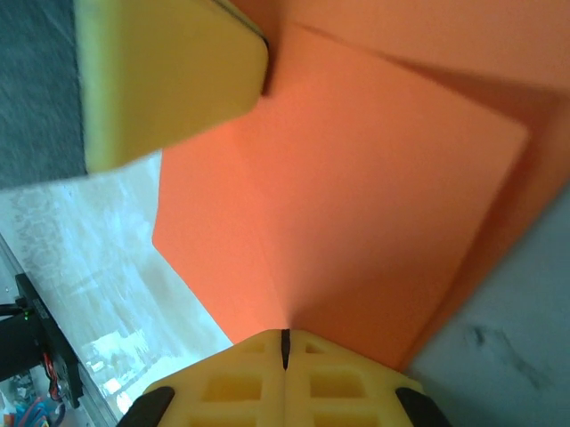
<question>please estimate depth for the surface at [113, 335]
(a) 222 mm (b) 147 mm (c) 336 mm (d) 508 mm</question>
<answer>a</answer>
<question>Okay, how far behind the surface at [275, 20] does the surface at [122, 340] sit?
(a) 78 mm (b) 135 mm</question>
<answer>b</answer>
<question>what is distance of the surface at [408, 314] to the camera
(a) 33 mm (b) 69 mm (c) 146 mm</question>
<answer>b</answer>
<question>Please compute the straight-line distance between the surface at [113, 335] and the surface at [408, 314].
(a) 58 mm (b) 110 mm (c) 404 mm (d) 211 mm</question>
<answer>d</answer>
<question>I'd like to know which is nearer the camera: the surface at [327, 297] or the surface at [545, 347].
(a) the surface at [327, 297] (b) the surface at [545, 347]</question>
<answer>b</answer>
